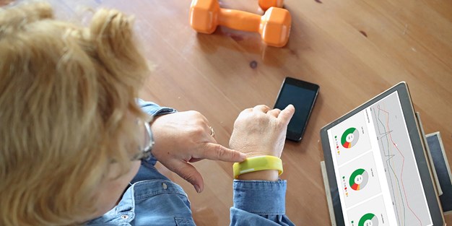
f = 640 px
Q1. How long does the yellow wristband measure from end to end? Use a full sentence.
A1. End to end, the yellow wristband spans about 7.5 centimetres.

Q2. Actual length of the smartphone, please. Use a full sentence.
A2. Physically, the smartphone is about 10.3 centimetres in length.

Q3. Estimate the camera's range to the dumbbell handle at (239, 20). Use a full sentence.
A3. The dumbbell handle at (239, 20) appears at a camera distance of 114.9 centimetres.

